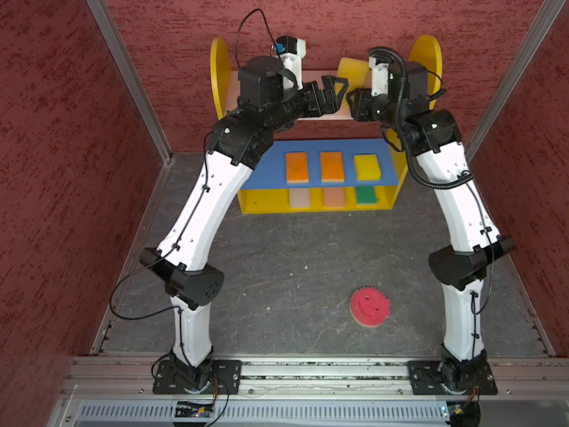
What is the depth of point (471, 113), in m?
1.128
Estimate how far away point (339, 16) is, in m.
0.859
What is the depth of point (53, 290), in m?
0.702
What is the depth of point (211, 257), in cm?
95.4
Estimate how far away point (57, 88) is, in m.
0.717
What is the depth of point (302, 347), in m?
0.799
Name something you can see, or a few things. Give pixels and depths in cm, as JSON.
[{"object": "small yellow square sponge", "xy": [365, 169], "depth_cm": 97.1}, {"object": "green sponge", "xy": [365, 194], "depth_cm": 107.9}, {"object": "salmon pink sponge", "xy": [334, 197], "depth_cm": 105.9}]
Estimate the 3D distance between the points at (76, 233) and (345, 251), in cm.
72.4
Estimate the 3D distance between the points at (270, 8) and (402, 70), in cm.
49.8
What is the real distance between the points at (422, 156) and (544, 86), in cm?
63.4
